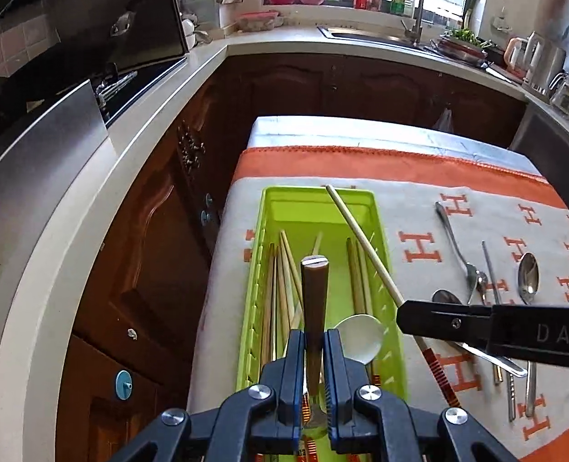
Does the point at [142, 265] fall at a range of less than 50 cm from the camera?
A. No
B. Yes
B

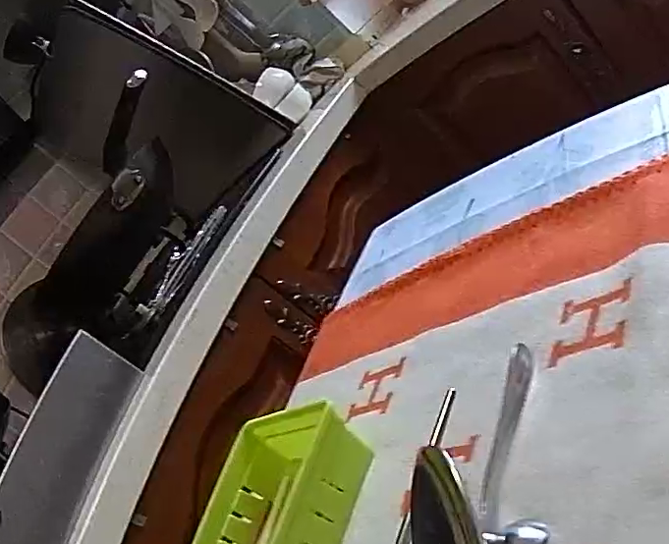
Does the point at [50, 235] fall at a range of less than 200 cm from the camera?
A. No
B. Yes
B

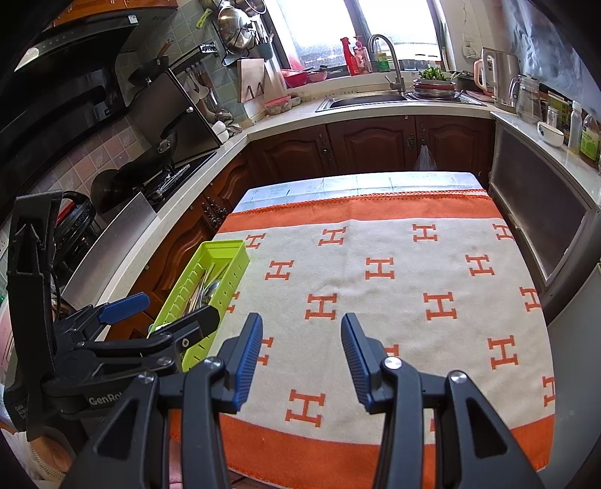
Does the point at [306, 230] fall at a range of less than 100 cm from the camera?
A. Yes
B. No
A

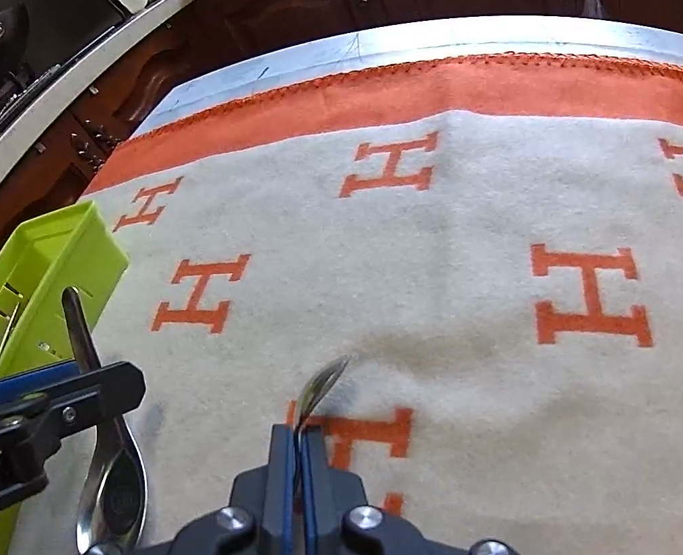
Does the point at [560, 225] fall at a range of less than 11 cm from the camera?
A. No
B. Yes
A

